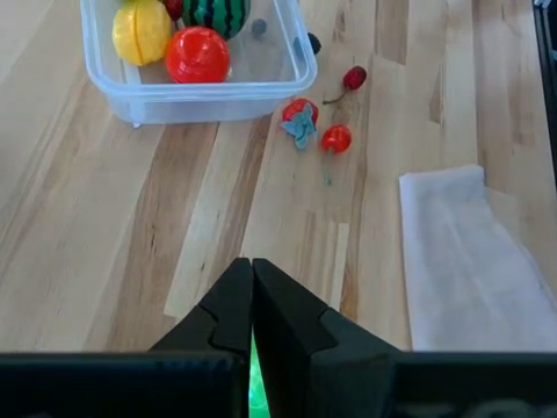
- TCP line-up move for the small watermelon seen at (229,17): left 0.6cm and up 10.2cm
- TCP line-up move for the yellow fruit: left 7.7cm and up 9.5cm
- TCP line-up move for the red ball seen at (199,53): left 3.1cm and up 7.2cm
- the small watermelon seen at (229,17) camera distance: 32.0cm
